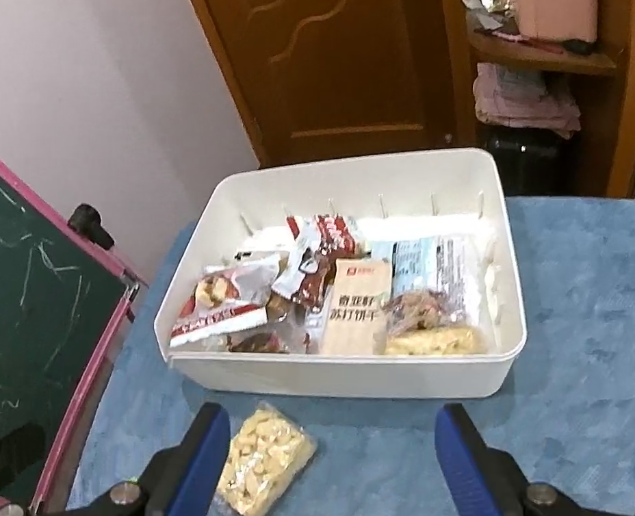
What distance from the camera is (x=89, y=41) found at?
91.0cm

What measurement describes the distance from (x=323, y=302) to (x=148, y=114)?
41.05 inches

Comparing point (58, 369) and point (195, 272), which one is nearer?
point (195, 272)

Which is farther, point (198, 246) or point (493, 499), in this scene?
point (198, 246)

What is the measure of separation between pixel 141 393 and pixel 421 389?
30.0cm

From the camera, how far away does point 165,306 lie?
1.226 feet

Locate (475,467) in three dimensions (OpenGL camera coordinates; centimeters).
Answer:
(3.5, -4.5, -7.8)

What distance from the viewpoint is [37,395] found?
56.2 centimetres

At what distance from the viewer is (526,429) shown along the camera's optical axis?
0.937 feet

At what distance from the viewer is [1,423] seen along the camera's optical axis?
1.629 ft

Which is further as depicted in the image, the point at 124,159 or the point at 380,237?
the point at 124,159

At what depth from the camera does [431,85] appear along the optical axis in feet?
4.411

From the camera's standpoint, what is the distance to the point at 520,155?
3.215 ft

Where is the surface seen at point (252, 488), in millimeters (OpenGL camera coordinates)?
(-53, -180, -290)

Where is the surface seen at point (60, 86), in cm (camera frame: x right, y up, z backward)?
(-64.5, 44.9, -84.9)

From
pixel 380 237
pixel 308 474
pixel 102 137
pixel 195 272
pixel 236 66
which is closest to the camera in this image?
pixel 308 474

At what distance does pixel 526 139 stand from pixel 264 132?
1079 mm

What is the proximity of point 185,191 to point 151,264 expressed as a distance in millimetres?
288

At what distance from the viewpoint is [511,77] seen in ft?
3.279

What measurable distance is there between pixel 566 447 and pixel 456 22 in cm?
126.7

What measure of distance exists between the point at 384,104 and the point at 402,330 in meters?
1.317

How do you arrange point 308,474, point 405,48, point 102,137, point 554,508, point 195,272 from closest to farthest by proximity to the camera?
point 554,508
point 308,474
point 195,272
point 102,137
point 405,48

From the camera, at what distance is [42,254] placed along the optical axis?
625mm
